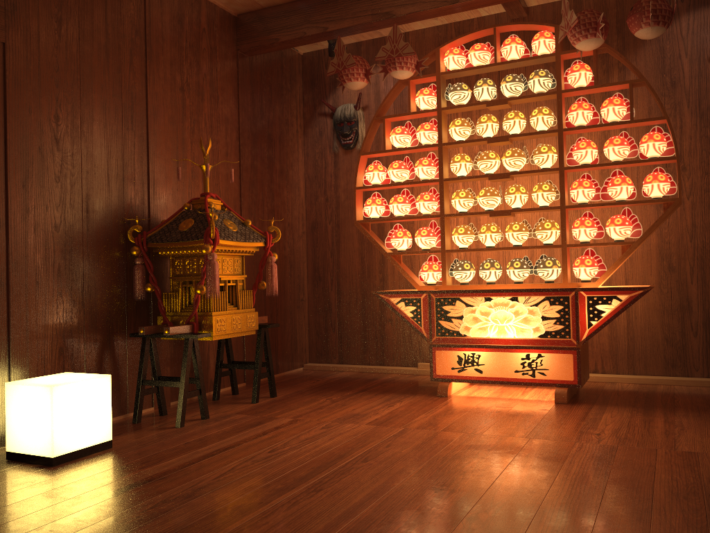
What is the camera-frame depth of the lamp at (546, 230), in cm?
357.4
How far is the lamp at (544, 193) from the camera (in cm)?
358.7
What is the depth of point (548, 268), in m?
3.502
